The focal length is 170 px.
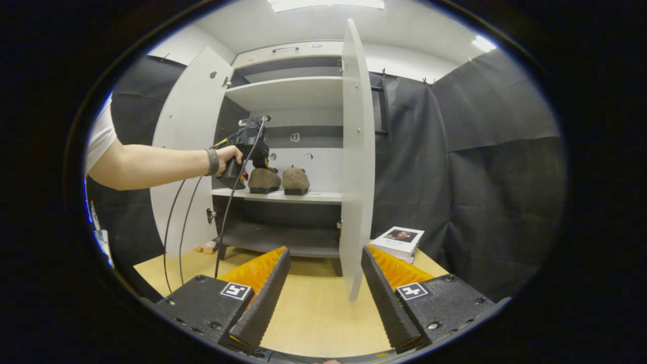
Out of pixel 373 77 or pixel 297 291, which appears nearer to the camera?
pixel 297 291

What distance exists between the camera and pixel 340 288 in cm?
39.8

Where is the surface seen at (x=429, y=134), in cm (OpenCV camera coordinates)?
(72.1, -39.6, 88.6)

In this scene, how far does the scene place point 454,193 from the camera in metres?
0.83

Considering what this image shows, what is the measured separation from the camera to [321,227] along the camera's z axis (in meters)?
0.67

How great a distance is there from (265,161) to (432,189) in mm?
1025

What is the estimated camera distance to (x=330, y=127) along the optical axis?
28.10 inches

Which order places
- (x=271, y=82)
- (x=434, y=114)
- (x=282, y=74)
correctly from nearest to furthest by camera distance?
(x=271, y=82)
(x=282, y=74)
(x=434, y=114)

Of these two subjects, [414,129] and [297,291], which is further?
[414,129]

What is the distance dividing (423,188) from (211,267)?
4.083 ft

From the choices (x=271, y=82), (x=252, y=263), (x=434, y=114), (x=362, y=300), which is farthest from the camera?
(x=434, y=114)

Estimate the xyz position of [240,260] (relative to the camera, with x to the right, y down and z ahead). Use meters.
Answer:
(-0.338, 0.341, 0.522)

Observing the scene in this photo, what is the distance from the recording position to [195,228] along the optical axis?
37.5cm

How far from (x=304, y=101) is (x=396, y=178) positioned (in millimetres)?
729

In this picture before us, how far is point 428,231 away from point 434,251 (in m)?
0.22

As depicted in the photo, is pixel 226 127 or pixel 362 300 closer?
pixel 362 300

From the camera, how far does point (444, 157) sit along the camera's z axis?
87.0 centimetres

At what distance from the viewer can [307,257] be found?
605mm

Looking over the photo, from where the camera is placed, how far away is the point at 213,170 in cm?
27.2

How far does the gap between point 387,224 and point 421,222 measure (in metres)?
0.26

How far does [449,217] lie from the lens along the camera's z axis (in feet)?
2.97

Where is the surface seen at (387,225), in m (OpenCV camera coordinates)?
(0.419, 0.298, 0.992)

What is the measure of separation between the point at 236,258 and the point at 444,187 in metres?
1.28
